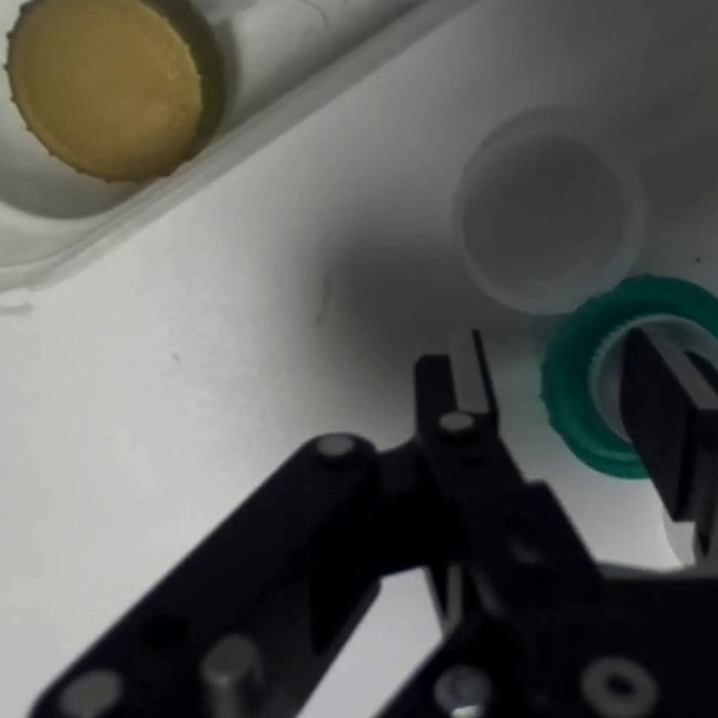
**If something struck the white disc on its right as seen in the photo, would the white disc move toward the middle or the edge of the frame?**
the middle

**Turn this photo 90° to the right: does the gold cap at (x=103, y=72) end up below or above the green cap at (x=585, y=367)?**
above

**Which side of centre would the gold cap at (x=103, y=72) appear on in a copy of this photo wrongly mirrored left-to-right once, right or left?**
right

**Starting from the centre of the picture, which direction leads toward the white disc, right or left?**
right

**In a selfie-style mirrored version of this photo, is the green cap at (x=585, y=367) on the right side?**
no

